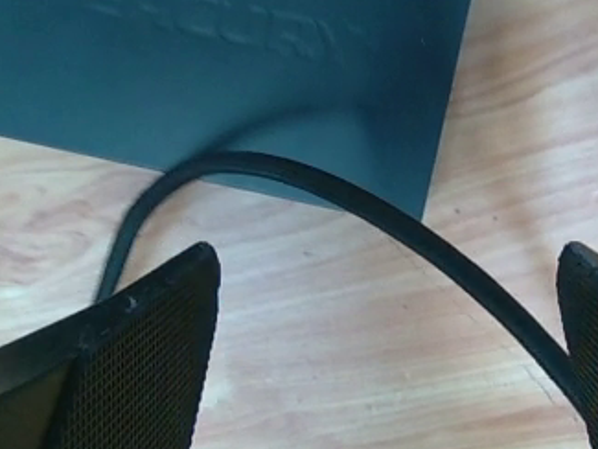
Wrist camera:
Depth-wise, the point at <59, 278> exceeds the point at <378, 26> by 0.075 metres.
The segment joining the point at <122, 83> and the point at <223, 216> has a length of 0.060 metres.
For the point at <223, 216> versus the point at <122, 83>, the deeper object is the point at <223, 216>.
By my estimate, the point at <359, 442> is 0.275 metres from the camera.
The depth of the point at <2, 368> is 0.089 metres.
The range from the camera to the point at <142, 258> is 0.269 metres.
